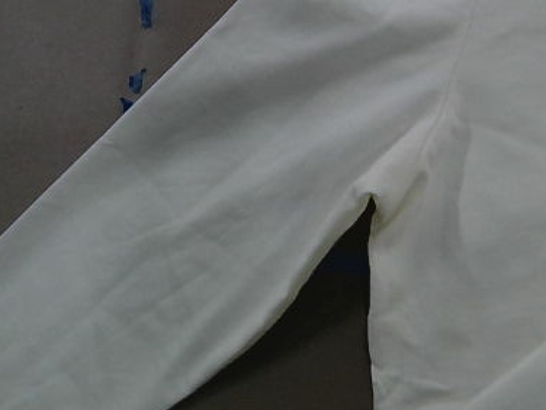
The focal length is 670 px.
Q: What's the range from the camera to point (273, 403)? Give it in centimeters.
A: 28.7
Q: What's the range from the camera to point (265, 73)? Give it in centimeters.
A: 34.0
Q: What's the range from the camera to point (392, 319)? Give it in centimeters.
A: 27.6
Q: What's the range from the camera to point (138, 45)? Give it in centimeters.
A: 38.6
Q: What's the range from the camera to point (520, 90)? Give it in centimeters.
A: 28.8
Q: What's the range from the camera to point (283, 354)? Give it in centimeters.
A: 29.3
